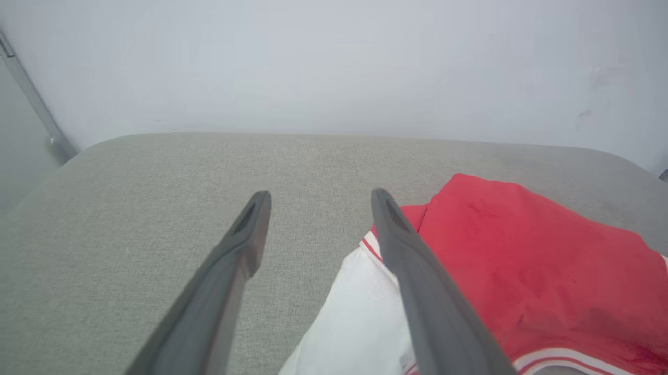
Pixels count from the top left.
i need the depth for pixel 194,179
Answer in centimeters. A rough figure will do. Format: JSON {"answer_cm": 34}
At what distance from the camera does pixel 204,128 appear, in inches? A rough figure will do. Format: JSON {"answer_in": 25}
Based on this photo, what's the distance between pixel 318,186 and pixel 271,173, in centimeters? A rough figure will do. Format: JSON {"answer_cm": 7}
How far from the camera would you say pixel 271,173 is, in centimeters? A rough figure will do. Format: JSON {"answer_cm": 36}
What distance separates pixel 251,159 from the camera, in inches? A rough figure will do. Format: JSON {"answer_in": 15}
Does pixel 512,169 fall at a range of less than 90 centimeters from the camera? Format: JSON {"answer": true}
